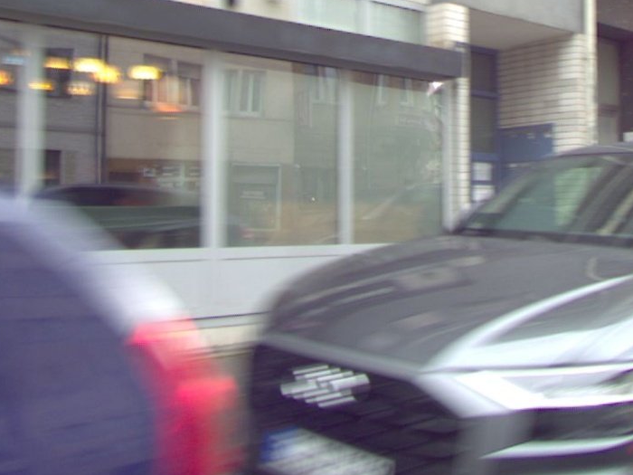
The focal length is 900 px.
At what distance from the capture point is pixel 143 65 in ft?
23.1

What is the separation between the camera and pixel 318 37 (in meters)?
7.64

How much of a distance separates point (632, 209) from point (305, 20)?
13.4 feet

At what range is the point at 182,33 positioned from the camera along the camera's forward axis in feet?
23.1

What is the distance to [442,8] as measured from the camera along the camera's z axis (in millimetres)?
9108

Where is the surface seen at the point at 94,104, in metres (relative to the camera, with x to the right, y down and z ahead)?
(-2.20, -1.27, 8.82)

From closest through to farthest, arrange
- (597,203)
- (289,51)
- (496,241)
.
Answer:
1. (496,241)
2. (597,203)
3. (289,51)

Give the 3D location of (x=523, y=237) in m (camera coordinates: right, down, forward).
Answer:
(0.85, 0.00, 3.69)

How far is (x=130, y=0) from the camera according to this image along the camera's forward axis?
6.52 m

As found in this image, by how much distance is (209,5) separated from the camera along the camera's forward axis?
24.4ft

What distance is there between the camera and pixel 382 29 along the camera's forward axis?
29.0 ft

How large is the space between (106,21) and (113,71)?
40cm

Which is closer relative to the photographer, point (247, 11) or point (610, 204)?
point (610, 204)

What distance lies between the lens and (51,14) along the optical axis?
6.35 m

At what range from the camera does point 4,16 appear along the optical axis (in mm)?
6230

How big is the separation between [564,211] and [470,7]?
4.81 metres

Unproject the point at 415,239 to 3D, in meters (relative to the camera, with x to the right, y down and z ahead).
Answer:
(0.44, 0.00, 4.02)

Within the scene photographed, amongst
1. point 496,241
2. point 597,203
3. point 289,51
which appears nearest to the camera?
point 496,241

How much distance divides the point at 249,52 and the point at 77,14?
5.88ft

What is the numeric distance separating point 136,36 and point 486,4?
4133mm

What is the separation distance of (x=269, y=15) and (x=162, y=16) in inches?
41.0

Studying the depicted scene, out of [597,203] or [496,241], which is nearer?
[496,241]
